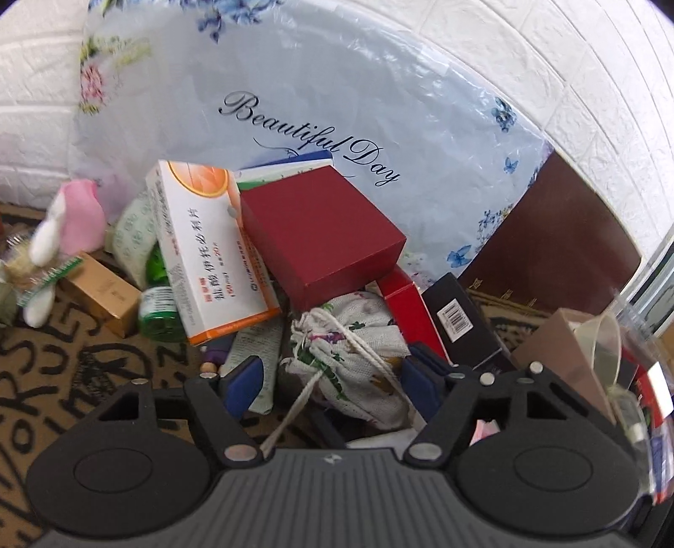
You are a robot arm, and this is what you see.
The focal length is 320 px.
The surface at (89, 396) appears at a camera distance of 5.9 in.
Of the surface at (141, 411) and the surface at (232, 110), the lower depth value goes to the surface at (141, 411).
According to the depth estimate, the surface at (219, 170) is 8.0 in from the camera.
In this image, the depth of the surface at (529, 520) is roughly 1.3 in.
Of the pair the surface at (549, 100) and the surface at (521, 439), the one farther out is the surface at (549, 100).
